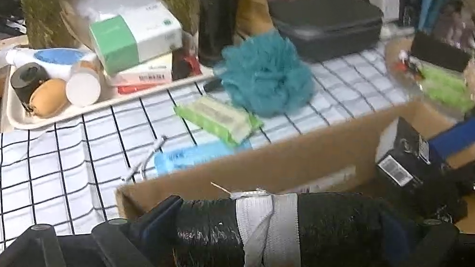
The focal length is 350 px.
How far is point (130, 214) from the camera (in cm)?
19.6
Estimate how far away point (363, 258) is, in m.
0.117
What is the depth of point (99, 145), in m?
0.432
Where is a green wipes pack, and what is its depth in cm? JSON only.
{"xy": [218, 119], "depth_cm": 46.0}
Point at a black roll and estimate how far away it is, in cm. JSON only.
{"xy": [326, 242], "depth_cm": 11.9}
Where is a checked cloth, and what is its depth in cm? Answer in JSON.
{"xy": [50, 151], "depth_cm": 40.7}
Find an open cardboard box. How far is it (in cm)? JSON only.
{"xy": [260, 170], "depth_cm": 24.4}
